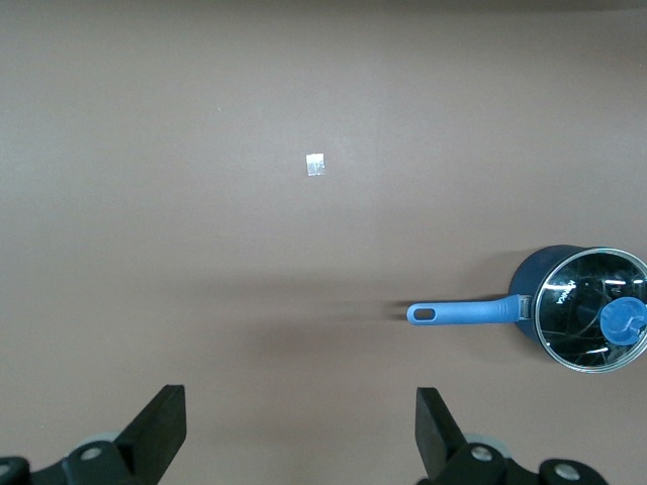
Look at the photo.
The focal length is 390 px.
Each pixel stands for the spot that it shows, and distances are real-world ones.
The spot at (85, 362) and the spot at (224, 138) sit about 40 cm from each other.
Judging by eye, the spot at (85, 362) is 60 cm from the camera.
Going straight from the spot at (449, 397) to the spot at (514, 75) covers 50 cm.
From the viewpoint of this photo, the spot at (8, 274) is 58 cm away.
